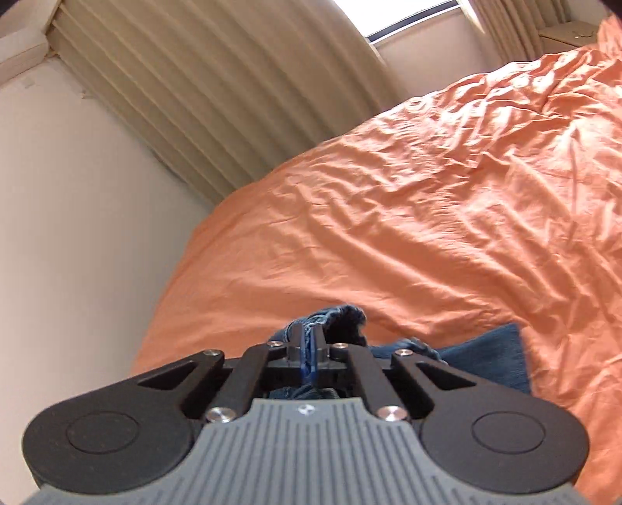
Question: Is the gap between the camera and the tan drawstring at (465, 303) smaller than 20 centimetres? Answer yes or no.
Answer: I don't see any tan drawstring in this image.

Question: distance from camera to the wall at (78, 232)? Roughly is fine. Reply in plain English.
Answer: I'd say 110 centimetres.

Question: How far does the point at (185, 60) sit from the point at (194, 346)? Roughly is fine. Reply in plain English.
Answer: The distance is about 148 centimetres.

Question: Point to the orange sheet, then give the depth in centimeters.
Answer: (427, 214), 47 centimetres

